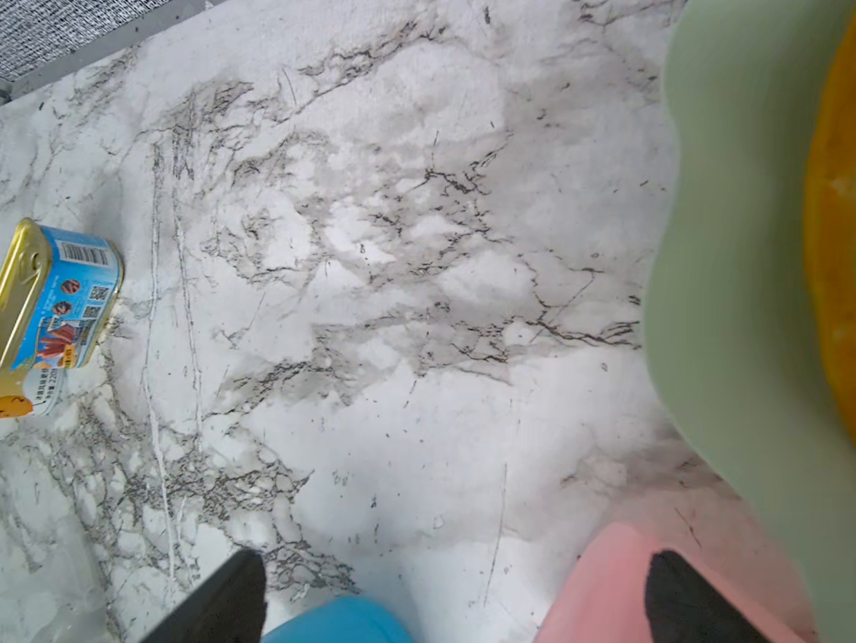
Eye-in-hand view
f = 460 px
<question>After a 37cm push forward along its pointing axis, is the end effector still shy of the gold tin at (58, 283)?</question>
<answer>No</answer>
<question>In this wrist-cam shot, is the gold tin at (58, 283) right of the fingers?</question>
<answer>No</answer>
